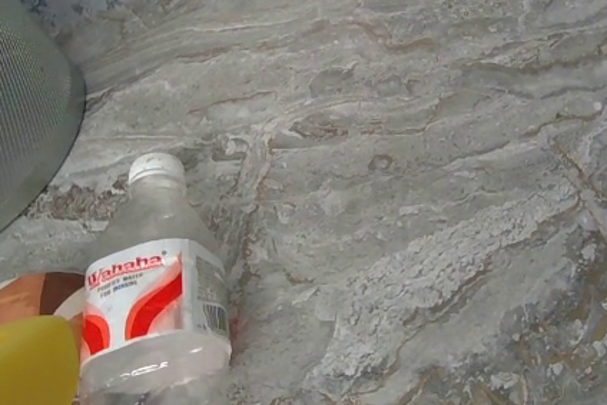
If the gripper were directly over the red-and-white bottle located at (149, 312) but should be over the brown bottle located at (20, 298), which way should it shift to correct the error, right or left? Left
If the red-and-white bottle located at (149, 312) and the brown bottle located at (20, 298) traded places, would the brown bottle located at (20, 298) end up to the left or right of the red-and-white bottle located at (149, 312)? Right
